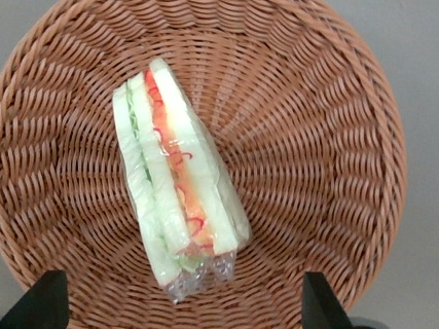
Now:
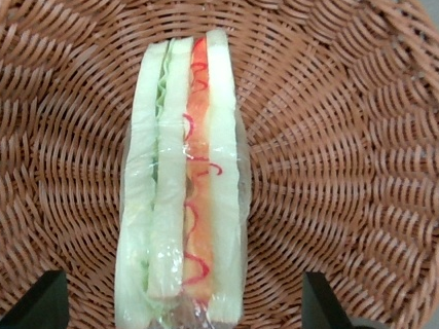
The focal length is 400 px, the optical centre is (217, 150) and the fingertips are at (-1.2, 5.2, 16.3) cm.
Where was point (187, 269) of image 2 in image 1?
[190, 227]
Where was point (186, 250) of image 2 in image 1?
[186, 216]
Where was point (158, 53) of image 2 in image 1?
[122, 94]
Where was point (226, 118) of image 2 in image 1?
[183, 119]
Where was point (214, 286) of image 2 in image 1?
[211, 230]
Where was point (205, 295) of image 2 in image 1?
[208, 239]
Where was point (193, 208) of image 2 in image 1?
[181, 187]
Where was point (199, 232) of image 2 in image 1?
[190, 200]
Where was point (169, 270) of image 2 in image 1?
[175, 230]
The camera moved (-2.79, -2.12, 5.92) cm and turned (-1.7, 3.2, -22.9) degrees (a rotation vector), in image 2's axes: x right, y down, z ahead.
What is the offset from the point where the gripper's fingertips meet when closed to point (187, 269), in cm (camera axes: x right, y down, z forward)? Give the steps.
Match in image 1: (190, 227)
Lens distortion: small
With the camera's turn undone = (190, 227) rotated by (1.7, -3.2, 22.9) degrees = (143, 195)
Parallax in y = 195 - 269 = -74 px
Pixels from centre = 195 - 150 = 45 px
Depth = (focal length × move down - pixels from centre × move ahead) / parallax = (400 × (-2.12) - 45 × 5.92) / (-74) = (-848 - 266.4) / (-74) = -1114.4 / (-74) = 15.1 cm
Right of the camera = (x - centre x) × depth / focal length = (187 - 217) × 15.1 / 400 = -1.1 cm
Down from the camera = (y - centre y) × depth / focal length = (269 - 150) × 15.1 / 400 = 4.5 cm
From the fingertips = (right, down, depth) - fingertips = (-1.1, 4.5, 15.1) - (-1.2, 5.2, 16.3) = (0.1, -0.7, -1.2) cm
Would the fingertips close on that exact spot? yes
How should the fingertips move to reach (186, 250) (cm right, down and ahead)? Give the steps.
Match in image 1: (186, 216)
Lens distortion: small
With the camera's turn undone = (186, 216) rotated by (1.7, -3.2, 22.9) degrees = (143, 183)
Parallax in y = 183 - 250 = -67 px
Pixels from centre = 183 - 150 = 33 px
Depth = (focal length × move down - pixels from centre × move ahead) / parallax = (400 × (-2.12) - 33 × 5.92) / (-67) = (-848 - 195.36) / (-67) = -1043.36 / (-67) = 15.6 cm
Right of the camera = (x - centre x) × depth / focal length = (186 - 217) × 15.6 / 400 = -1.2 cm
Down from the camera = (y - centre y) × depth / focal length = (250 - 150) × 15.6 / 400 = 3.9 cm
From the fingertips = (right, down, depth) - fingertips = (-1.2, 3.9, 15.6) - (-1.2, 5.2, 16.3) = (0.0, -1.3, -0.7) cm
Would the fingertips close on that exact spot? maybe
